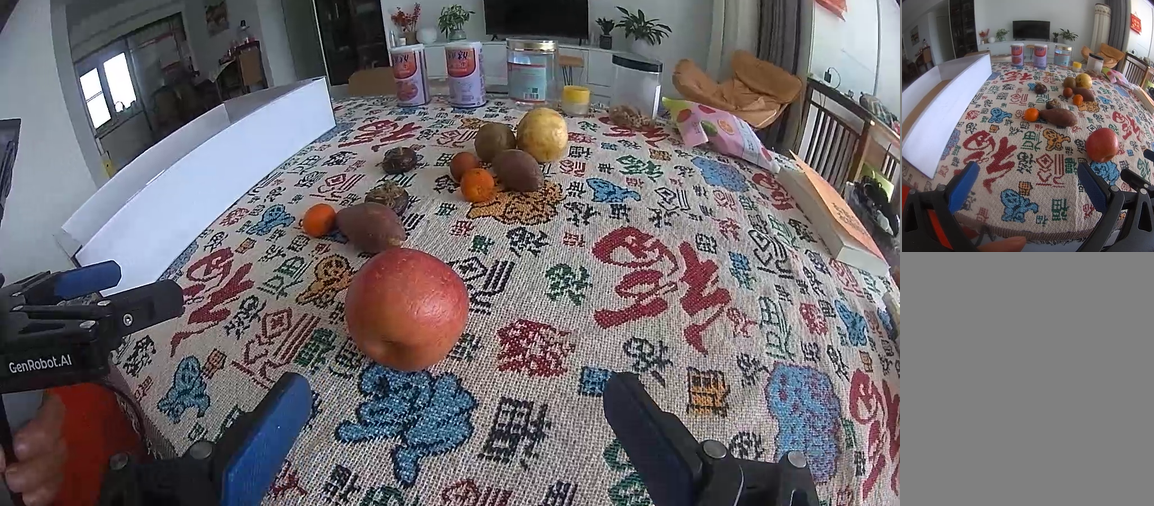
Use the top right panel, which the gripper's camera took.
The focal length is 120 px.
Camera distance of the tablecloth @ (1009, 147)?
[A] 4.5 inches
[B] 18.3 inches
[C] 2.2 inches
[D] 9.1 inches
[D]
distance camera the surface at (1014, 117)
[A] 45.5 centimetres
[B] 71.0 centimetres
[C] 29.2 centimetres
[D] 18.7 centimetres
[C]
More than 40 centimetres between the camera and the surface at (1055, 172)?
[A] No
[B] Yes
[A]
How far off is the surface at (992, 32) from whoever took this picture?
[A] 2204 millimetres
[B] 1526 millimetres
[A]
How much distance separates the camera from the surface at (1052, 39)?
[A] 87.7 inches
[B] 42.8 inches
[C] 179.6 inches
[A]
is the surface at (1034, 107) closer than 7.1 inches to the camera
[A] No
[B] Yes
[A]
